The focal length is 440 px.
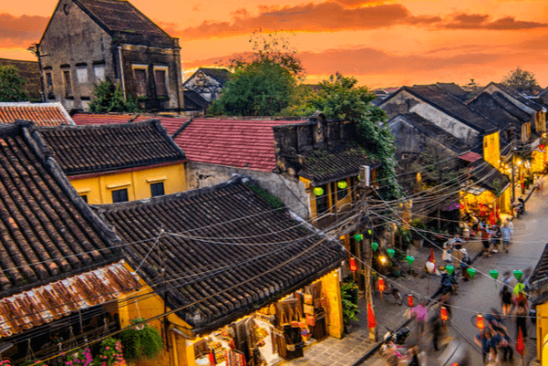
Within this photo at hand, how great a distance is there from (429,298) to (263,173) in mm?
8442

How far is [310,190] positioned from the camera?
50.5ft

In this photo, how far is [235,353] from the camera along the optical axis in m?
12.9

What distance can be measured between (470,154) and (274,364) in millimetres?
18128

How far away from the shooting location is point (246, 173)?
16.9 metres

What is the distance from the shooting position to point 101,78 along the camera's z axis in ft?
99.1

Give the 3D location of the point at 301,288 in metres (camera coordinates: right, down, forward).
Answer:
(0.85, 3.17, 13.60)

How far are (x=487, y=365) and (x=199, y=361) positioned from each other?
7.73 m

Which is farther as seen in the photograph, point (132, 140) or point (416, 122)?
point (416, 122)

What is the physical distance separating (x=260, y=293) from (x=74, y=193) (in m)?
5.17

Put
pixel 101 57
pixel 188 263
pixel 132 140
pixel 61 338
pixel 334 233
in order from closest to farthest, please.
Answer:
pixel 61 338 → pixel 188 263 → pixel 334 233 → pixel 132 140 → pixel 101 57

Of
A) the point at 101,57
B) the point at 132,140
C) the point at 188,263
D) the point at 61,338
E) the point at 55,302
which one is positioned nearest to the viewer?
the point at 55,302

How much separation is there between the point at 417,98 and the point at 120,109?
66.8ft

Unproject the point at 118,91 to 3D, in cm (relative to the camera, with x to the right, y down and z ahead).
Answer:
(-1020, -603, 2919)

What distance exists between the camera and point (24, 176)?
10.2 metres

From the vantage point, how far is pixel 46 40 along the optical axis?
32667mm

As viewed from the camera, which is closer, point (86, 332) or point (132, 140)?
point (86, 332)

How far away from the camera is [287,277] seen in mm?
12617

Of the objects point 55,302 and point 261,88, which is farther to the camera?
point 261,88

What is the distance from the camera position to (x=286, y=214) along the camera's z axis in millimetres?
15702

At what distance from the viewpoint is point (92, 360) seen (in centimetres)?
846

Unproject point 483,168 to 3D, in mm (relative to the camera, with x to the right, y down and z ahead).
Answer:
(12577, -884, 25941)

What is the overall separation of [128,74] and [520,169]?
96.6 feet
